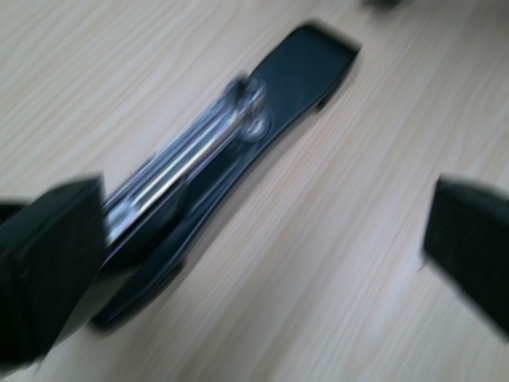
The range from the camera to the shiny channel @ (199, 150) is 6.5 inches.
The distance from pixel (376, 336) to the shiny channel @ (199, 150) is 5.1 inches.
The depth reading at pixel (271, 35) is 10.0 inches.
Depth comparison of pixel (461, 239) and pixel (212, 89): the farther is pixel (212, 89).
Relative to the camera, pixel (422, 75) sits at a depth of 9.8 inches.
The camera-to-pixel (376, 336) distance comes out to 7.0 inches.
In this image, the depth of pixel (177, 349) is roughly 6.6 inches.
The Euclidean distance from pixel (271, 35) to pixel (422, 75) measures 4.4 inches.
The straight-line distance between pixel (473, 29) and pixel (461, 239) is 10.2 inches.
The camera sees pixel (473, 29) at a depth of 10.7 inches.
